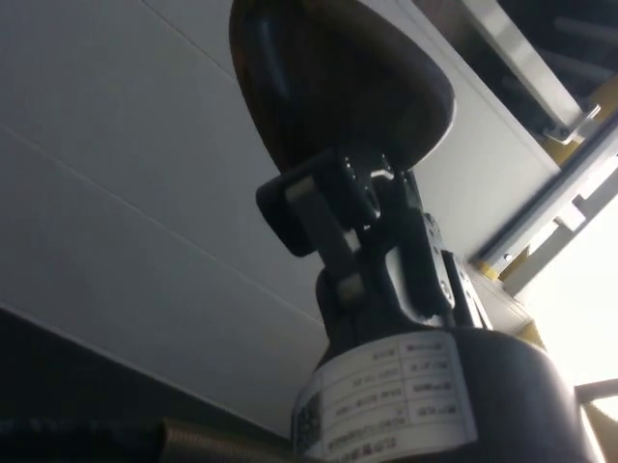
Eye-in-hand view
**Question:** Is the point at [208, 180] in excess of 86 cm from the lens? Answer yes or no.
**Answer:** yes

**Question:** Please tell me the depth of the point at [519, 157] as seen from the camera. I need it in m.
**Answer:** The estimated depth of the point at [519, 157] from the camera is 1.714 m.

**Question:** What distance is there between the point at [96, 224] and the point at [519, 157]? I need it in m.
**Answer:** The vector from the point at [96, 224] to the point at [519, 157] has a length of 1.175 m.

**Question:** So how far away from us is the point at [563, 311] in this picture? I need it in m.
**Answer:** Measured from the camera, the point at [563, 311] is 1.966 m away.

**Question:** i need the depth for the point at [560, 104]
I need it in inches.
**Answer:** The depth of the point at [560, 104] is 85.7 in.

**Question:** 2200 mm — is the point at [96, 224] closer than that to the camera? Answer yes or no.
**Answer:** yes

